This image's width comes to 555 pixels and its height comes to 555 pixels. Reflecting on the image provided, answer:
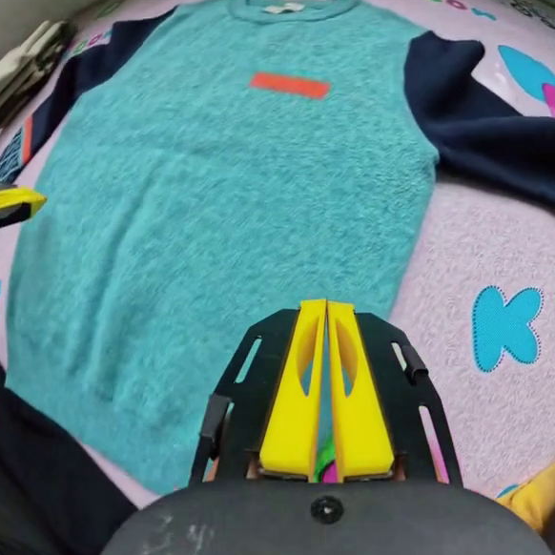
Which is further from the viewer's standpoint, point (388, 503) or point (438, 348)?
point (438, 348)

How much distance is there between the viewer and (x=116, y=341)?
0.252 m

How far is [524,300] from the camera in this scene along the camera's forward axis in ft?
0.670

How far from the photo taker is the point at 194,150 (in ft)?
0.932

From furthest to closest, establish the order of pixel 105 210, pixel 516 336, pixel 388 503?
pixel 105 210 > pixel 516 336 > pixel 388 503

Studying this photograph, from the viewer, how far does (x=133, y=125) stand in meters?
0.309

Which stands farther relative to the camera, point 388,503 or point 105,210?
point 105,210

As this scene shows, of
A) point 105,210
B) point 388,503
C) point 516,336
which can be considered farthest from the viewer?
point 105,210

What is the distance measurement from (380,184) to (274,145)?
0.383 feet

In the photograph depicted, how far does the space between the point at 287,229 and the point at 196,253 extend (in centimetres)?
9.0

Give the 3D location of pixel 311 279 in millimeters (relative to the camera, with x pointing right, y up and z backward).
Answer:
(30, -2, -234)

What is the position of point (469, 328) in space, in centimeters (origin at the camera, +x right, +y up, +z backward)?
(18.5, -4.7, -21.2)

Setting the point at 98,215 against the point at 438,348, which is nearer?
the point at 438,348

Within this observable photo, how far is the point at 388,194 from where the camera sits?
9.28 inches

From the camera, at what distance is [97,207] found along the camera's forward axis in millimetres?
298

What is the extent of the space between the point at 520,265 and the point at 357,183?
7.87 inches

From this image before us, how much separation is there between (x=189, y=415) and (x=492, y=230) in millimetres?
356

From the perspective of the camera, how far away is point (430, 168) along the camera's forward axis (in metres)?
0.232

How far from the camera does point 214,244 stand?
0.844ft

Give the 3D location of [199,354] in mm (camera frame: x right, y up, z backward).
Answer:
(-72, -67, -234)

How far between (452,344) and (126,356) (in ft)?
1.064

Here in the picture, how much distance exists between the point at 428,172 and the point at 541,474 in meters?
0.391

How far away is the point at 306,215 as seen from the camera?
246 mm
